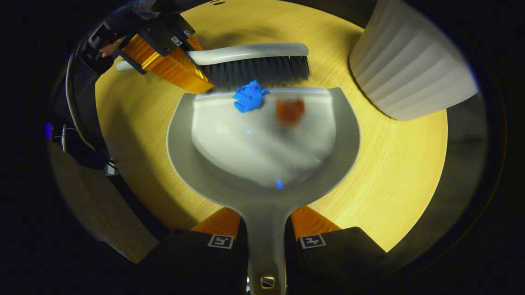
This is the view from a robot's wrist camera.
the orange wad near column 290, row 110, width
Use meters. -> Just about 0.037 meters.
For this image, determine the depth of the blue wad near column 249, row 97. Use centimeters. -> Maybe 17.4 centimeters.
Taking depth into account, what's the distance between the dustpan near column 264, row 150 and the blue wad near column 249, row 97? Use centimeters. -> About 7.6 centimeters.
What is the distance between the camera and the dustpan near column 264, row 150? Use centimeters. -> 17.4 centimeters from the camera.
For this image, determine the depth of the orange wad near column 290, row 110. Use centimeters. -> Around 18.4 centimeters.
